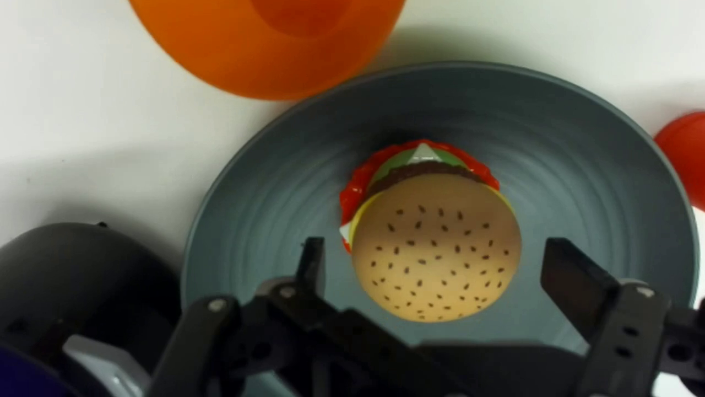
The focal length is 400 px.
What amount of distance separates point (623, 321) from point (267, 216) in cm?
15.9

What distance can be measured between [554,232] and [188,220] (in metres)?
0.20

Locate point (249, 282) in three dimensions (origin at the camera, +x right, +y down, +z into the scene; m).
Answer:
(-0.058, 0.046, 0.223)

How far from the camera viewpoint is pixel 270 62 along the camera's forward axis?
149 mm

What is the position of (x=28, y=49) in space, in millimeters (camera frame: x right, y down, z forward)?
(-151, -70, 188)

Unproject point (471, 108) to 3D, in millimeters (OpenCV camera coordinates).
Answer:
(53, -42, 185)

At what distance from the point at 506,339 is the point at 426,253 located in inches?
5.47

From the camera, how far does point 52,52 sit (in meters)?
0.19

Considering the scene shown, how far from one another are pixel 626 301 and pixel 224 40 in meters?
0.15

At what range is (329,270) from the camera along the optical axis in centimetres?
23.0

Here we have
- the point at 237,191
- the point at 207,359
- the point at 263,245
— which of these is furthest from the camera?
the point at 263,245

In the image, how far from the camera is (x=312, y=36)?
181mm

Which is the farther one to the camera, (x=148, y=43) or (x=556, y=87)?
(x=148, y=43)

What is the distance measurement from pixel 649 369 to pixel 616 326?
1.4 cm

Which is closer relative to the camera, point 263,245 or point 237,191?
point 237,191

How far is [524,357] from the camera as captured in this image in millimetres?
92

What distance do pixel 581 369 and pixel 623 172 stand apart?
0.466 ft

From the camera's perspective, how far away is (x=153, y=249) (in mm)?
230

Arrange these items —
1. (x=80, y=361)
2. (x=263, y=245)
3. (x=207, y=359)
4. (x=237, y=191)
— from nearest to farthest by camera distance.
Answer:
(x=207, y=359), (x=80, y=361), (x=237, y=191), (x=263, y=245)

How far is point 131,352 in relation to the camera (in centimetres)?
17.1

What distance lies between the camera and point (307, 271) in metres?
0.13

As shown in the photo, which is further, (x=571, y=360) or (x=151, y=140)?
(x=151, y=140)

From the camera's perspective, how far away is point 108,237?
20.3cm
